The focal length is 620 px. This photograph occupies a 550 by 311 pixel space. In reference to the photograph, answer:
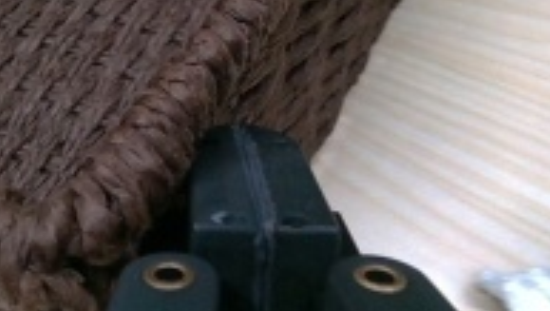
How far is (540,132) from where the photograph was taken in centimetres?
23.7

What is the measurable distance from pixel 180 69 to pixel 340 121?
142mm

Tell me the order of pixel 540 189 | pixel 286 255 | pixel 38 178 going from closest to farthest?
pixel 286 255 < pixel 38 178 < pixel 540 189

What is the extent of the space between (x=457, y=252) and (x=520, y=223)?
0.024 m

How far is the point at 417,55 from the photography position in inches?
9.99

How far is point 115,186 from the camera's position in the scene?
8.2 cm

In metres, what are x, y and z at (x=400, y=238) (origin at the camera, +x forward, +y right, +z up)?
(0.207, 0.039, -0.026)

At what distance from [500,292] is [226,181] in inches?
5.51

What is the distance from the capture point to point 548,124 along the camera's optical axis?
239mm

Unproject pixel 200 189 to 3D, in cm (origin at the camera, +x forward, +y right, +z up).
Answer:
(8.4, -1.0, -0.5)

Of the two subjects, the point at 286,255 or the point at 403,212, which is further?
the point at 403,212

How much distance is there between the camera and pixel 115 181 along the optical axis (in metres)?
0.082

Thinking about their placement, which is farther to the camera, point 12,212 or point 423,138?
point 423,138

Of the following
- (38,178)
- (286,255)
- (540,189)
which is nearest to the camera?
(286,255)

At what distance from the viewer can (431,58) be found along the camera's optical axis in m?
0.254

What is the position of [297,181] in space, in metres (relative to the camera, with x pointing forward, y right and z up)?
(0.088, 0.003, -0.004)

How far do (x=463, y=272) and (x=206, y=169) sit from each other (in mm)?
135

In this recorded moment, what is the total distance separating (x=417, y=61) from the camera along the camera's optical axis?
0.826ft

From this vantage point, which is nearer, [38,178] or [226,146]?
[226,146]

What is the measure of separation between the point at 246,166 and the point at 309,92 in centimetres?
9.6

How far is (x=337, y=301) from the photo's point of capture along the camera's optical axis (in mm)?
70

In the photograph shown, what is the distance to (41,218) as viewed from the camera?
7.7 centimetres

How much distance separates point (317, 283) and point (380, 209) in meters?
0.137
